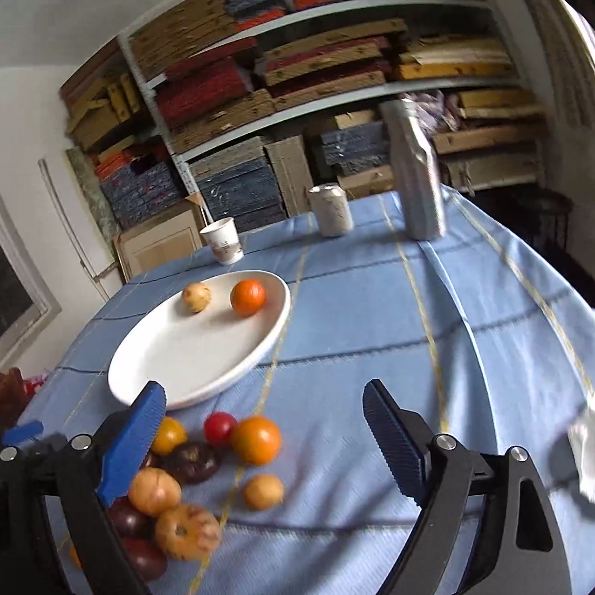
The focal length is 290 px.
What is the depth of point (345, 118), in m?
1.08
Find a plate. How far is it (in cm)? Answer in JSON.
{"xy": [197, 356], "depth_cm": 34.5}
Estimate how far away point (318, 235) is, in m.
0.54
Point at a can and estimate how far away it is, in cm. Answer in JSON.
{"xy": [329, 204], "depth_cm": 46.4}
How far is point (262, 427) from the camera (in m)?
0.20
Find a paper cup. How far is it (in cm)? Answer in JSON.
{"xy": [221, 236], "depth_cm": 55.2}
